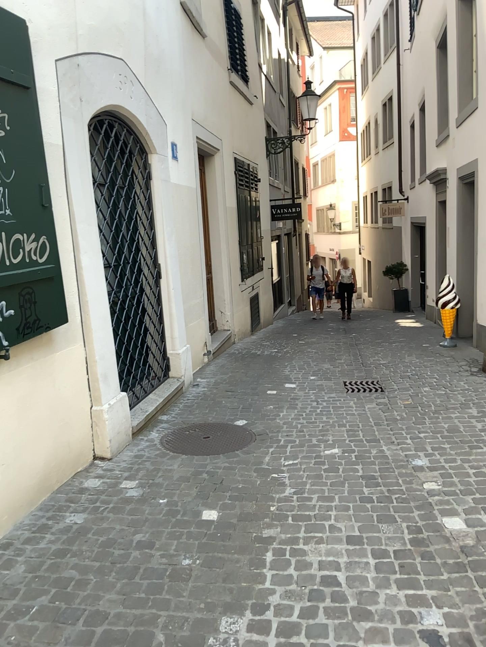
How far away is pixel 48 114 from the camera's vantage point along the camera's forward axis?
10.3 feet

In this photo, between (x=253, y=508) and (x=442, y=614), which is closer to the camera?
(x=442, y=614)

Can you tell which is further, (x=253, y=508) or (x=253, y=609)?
(x=253, y=508)

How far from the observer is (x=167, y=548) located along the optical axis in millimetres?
2555

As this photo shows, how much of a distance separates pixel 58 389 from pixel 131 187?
2111 mm

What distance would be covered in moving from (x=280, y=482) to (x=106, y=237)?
7.16 feet

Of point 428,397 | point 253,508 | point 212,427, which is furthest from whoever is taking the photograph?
point 428,397

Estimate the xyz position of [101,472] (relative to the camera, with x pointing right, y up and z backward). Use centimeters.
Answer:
(-90, -96, -342)

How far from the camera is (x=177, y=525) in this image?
9.06 ft

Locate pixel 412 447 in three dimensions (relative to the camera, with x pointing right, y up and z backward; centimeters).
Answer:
(112, -84, -360)

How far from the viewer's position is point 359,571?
231 cm

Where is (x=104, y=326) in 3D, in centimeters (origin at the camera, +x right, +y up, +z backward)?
(-96, -3, -370)

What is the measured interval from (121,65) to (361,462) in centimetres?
335

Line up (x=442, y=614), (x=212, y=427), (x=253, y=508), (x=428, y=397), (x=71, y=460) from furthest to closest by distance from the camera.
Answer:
(x=428, y=397) → (x=212, y=427) → (x=71, y=460) → (x=253, y=508) → (x=442, y=614)

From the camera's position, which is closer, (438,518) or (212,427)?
(438,518)

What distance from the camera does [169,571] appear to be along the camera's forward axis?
2.38 metres

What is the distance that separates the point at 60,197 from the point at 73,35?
1.07 meters

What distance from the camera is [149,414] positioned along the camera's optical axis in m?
4.55

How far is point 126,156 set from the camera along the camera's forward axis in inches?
177

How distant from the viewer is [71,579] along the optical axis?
2.35 metres

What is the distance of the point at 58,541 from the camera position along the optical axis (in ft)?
8.65

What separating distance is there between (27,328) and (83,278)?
0.79 metres

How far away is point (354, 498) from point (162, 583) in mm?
1174
